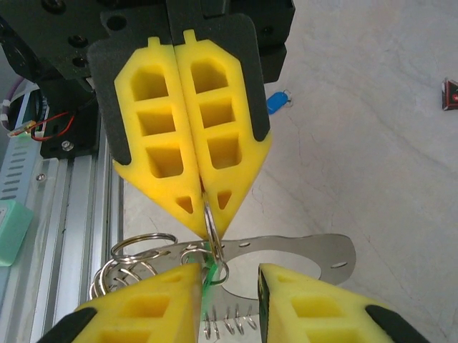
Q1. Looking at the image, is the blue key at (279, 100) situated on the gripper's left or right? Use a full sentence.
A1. To grasp the blue key at (279, 100), the jaws have to slide right.

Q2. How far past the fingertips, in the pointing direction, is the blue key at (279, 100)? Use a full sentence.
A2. In the pointing direction, the distance still to close between the jaws and the blue key at (279, 100) is 13.4 in.

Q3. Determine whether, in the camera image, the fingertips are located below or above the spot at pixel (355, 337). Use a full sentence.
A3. The fingertips appear above the spot at pixel (355, 337) in the camera image.

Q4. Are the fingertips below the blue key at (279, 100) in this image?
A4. Yes.

